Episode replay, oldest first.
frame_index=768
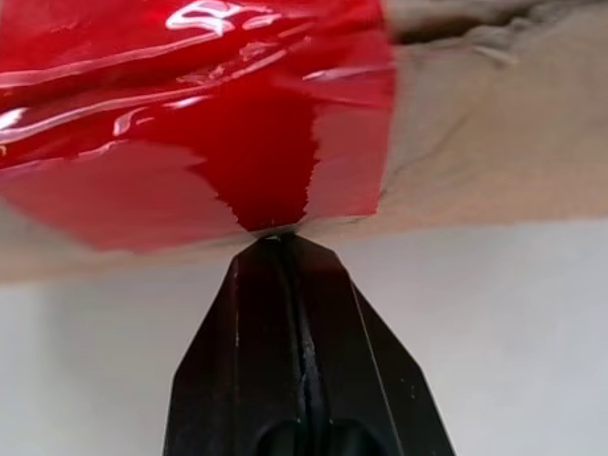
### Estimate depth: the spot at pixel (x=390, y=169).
7.5 centimeters

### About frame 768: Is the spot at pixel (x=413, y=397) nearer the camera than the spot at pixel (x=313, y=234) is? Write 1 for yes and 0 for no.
1

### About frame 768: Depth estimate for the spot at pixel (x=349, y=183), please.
7.4 centimeters

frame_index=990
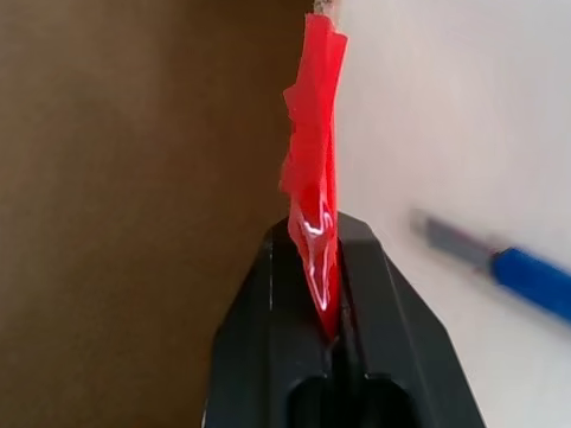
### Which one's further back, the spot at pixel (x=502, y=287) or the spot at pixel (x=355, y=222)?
The spot at pixel (x=502, y=287)

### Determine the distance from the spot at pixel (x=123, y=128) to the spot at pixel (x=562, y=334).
14.7 centimeters

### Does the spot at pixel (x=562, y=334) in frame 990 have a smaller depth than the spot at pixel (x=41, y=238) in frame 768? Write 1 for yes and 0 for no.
0

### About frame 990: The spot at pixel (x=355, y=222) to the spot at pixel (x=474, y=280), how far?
8.7 centimeters

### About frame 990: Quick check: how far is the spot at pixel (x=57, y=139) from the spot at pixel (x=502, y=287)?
14.5 centimeters

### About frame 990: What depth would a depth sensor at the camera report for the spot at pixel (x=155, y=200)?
13.4 centimeters

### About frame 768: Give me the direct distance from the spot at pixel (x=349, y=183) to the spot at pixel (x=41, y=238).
4.6 centimeters

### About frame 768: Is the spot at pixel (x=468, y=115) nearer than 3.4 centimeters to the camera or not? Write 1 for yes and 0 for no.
0

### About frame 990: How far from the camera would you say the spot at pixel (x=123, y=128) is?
13.6 centimeters

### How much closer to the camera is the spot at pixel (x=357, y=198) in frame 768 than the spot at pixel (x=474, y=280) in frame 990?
6.8 centimeters

